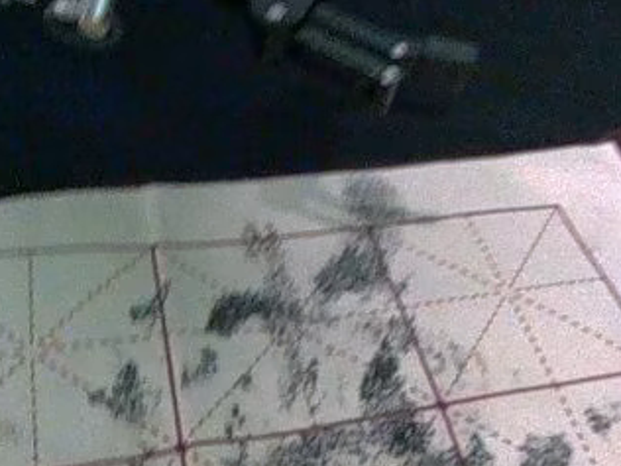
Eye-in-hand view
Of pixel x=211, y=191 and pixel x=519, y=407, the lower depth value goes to pixel x=519, y=407.
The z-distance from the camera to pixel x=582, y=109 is 0.44 m.
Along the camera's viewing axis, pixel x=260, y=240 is 0.35 m out.
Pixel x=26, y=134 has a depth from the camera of 0.38 m.
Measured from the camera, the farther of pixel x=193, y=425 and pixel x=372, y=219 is pixel x=372, y=219.
